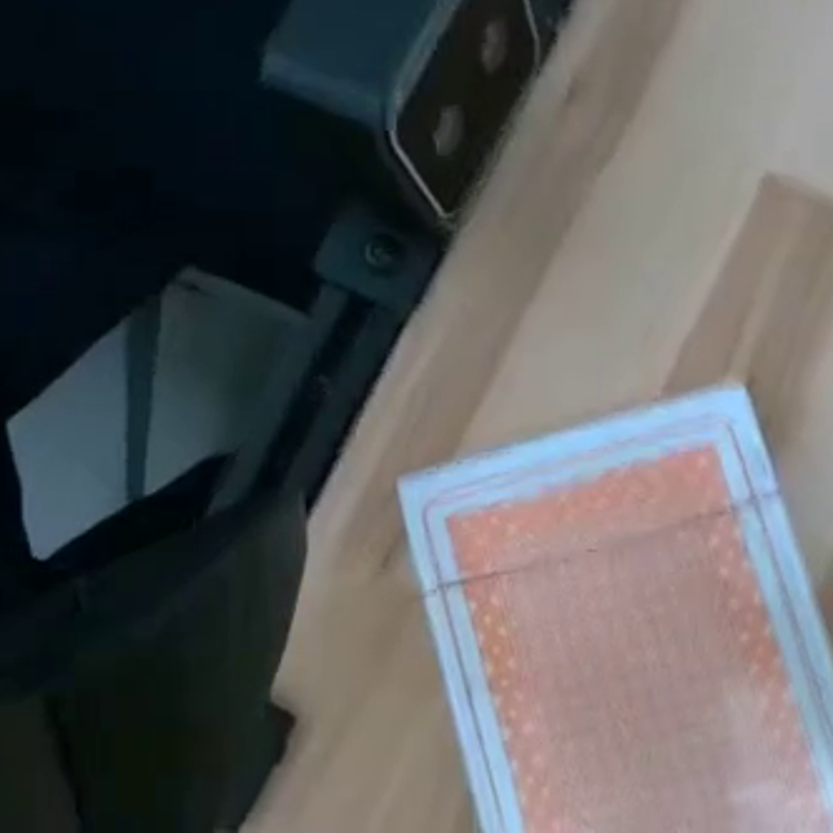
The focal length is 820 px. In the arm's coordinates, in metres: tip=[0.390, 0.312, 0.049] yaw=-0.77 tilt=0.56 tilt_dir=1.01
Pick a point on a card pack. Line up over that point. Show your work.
Card pack: pixel (631, 620)
Where the gripper would land: (600, 531)
Gap right in the image ≈ 0.005 m
Gap up in the image ≈ -0.016 m
Image right, in the arm's axes = (cos(yaw), sin(yaw)) = (cos(-0.77), sin(-0.77)) = (0.718, -0.696)
Image up, in the arm's axes = (-sin(yaw), cos(yaw)) = (0.696, 0.718)
Move = gap right × image right + gap up × image up = 0.005 × (0.718, -0.696) + (-0.016) × (0.696, 0.718) = (-0.008, -0.015) m
Goal = tip + move = (0.390, 0.312) + (-0.008, -0.015) = (0.382, 0.297) m
Distance to move = √((-0.008)² + (-0.015)²) = 0.017 m
Lined up before the move (within 0.02 m)? 0.017 < 0.02, so yes
